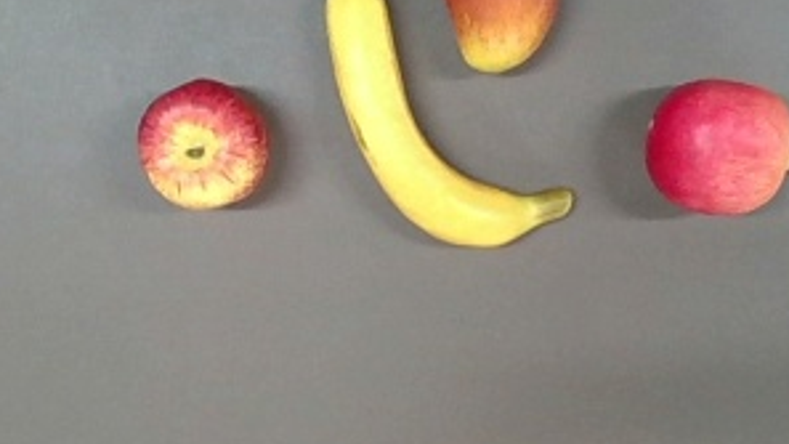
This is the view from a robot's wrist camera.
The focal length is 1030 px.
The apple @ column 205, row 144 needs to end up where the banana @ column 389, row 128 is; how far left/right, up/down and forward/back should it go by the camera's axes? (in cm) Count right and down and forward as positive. [+10.1, -1.1, +1.5]
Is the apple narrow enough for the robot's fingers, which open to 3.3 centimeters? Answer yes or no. no
